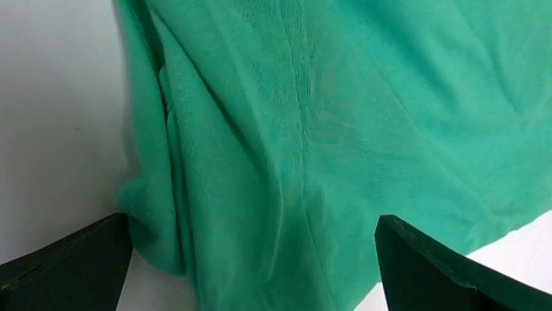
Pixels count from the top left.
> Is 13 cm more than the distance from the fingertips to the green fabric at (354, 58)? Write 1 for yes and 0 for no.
1
